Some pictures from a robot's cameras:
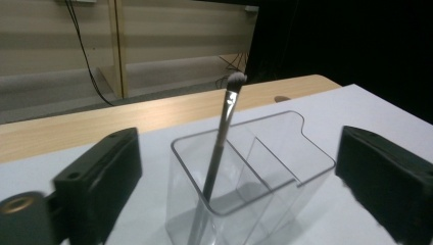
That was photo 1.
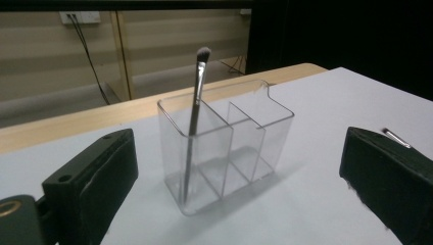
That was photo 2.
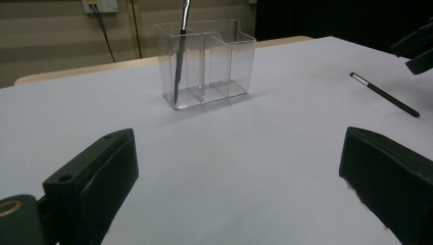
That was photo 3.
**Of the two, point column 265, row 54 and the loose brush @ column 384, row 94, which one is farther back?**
point column 265, row 54

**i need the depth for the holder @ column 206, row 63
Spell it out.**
twenty-nine centimetres

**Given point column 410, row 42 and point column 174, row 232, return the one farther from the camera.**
point column 410, row 42

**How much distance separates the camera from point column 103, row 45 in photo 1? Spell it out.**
one hundred twenty-one centimetres

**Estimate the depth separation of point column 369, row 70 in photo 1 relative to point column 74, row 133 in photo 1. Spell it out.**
seventy centimetres

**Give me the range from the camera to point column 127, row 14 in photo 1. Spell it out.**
one hundred twenty-one centimetres

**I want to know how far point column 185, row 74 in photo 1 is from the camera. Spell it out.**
one hundred eighty-two centimetres

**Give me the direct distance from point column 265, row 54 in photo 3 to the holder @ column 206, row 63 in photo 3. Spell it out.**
twenty-eight centimetres

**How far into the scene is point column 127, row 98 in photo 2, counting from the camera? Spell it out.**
one hundred forty-nine centimetres

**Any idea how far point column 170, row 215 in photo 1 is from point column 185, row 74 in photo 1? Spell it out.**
one hundred seventy-two centimetres

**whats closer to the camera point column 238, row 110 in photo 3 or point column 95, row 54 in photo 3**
point column 238, row 110 in photo 3

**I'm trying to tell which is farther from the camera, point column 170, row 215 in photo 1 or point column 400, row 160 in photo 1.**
point column 170, row 215 in photo 1

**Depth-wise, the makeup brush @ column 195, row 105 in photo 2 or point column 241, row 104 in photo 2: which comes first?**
the makeup brush @ column 195, row 105 in photo 2

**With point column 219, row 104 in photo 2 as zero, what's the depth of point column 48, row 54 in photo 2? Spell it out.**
eighty-six centimetres

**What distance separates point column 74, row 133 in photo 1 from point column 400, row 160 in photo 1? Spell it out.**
thirty-four centimetres

